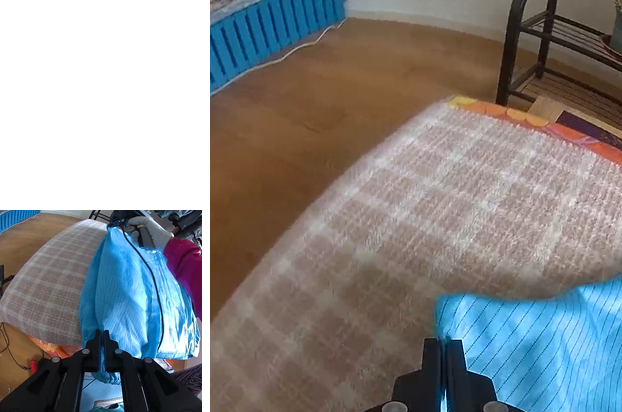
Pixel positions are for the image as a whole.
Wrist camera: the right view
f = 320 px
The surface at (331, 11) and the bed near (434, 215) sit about 1.655 metres from each other.
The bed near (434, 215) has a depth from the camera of 0.228 metres.
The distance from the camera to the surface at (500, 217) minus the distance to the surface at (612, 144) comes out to -0.242 metres.
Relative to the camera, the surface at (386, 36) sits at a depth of 1.241 metres.
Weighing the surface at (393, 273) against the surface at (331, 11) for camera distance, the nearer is the surface at (393, 273).
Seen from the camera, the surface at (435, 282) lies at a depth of 0.192 metres.
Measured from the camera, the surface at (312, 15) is 1.333 metres away.
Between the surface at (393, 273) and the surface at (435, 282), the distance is 0.028 metres.
